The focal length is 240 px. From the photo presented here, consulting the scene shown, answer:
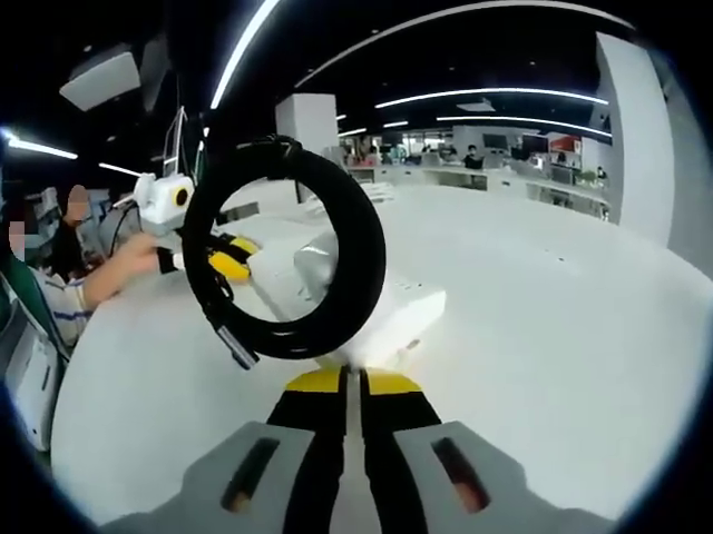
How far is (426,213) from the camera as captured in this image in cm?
46.5

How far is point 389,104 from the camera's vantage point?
436.9 cm

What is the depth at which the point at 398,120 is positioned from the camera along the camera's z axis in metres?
4.734

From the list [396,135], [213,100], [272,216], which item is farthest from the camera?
[396,135]

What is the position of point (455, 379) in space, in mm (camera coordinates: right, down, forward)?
(60, 67, 119)

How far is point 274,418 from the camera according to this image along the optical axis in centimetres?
6.8

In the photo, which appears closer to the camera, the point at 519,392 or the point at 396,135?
the point at 519,392

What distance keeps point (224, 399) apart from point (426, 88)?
5.470 metres

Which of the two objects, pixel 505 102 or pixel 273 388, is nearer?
pixel 273 388

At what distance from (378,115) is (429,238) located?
5.811m

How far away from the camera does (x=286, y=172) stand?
0.275ft

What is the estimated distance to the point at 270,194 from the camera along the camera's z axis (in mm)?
2004

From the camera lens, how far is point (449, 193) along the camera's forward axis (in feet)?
2.293

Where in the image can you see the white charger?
(380, 314)

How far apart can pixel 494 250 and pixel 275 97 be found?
5.491m

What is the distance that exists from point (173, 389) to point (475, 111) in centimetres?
566.4

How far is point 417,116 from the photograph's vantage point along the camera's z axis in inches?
180.01

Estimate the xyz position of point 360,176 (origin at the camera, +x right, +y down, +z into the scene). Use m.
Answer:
(0.106, -1.347, 3.352)
